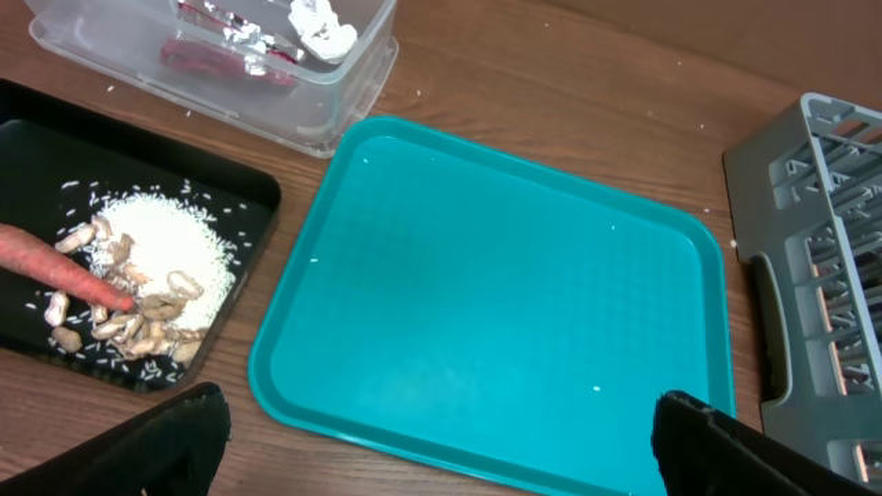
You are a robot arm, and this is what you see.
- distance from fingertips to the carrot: 37cm
